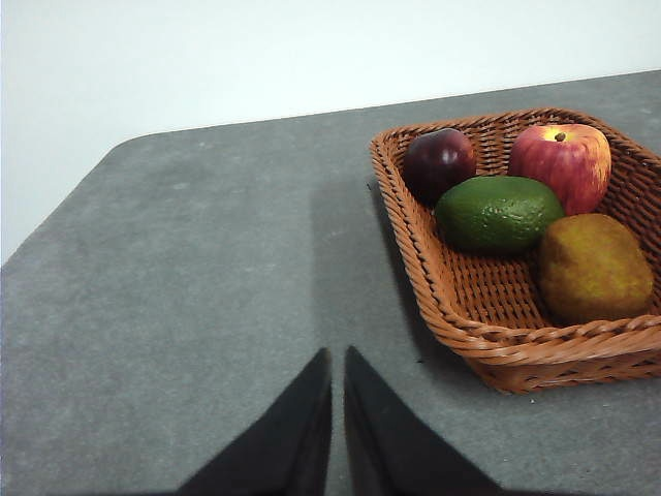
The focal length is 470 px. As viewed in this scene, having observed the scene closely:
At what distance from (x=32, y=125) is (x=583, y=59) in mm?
808

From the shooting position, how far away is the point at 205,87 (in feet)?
2.200

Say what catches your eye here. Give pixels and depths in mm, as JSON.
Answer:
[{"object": "yellowish fruit", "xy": [593, 268], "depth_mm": 259}, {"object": "basket", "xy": [497, 340], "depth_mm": 217}, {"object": "green fruit", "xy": [499, 212], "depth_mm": 310}]

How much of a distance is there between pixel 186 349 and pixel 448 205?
0.204 metres

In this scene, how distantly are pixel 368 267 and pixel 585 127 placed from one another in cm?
18.7

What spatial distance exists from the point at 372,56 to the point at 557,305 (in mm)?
505

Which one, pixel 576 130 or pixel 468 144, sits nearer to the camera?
pixel 576 130

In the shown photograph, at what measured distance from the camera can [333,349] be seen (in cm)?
29.2

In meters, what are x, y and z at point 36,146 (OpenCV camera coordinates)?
(-0.446, -0.152, 0.697)

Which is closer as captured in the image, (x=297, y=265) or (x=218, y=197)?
(x=297, y=265)

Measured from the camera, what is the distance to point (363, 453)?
0.090 m

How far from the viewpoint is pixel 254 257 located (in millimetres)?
389

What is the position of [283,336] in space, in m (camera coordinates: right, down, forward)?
(-0.036, 0.057, 0.306)

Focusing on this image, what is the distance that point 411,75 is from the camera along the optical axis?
2.247 feet

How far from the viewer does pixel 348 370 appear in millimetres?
107

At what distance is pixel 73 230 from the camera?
462 mm

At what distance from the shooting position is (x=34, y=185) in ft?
2.381

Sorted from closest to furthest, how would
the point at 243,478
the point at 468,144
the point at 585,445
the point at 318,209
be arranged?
the point at 243,478, the point at 585,445, the point at 468,144, the point at 318,209
